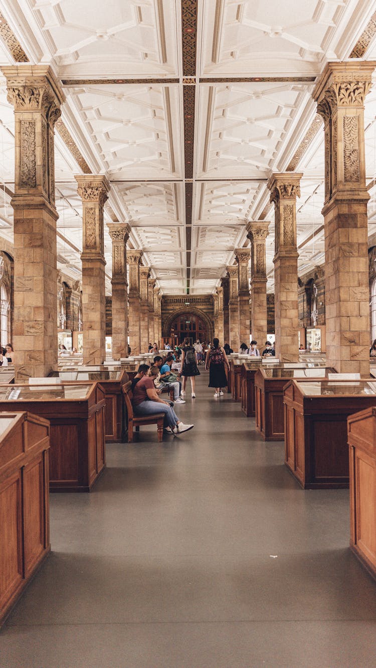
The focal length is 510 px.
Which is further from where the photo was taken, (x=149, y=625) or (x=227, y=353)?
(x=227, y=353)

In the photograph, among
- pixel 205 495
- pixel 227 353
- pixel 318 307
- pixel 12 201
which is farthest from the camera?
pixel 318 307

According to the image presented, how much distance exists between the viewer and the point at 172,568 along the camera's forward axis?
3408 mm

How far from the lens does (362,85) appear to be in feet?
27.9

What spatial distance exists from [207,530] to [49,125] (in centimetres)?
747

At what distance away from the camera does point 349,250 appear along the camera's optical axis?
28.0ft

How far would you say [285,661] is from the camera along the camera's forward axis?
2.37m

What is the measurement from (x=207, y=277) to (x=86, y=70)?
26.7 meters

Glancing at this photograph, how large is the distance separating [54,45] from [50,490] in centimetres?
684

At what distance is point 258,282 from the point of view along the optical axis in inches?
725

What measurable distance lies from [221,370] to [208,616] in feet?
37.9

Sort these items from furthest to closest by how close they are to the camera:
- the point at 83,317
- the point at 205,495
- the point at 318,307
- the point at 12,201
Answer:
the point at 318,307 > the point at 83,317 > the point at 12,201 > the point at 205,495

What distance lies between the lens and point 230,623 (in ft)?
8.84

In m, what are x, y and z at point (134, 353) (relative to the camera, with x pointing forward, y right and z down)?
(23.66, -2.46, 0.88)

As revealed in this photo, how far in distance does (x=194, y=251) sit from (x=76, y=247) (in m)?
5.67

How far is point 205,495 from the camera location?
5.08 meters

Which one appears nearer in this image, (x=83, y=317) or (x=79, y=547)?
(x=79, y=547)

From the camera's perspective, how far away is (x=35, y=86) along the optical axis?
8.43 m

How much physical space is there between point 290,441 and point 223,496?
1.33m

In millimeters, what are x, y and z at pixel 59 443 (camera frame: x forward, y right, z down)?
(5266, -1317, 1120)

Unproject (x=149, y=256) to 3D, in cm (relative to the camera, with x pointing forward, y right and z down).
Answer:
(2745, -208, -415)

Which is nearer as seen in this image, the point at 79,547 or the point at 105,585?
the point at 105,585

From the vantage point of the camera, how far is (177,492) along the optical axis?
5.20 meters
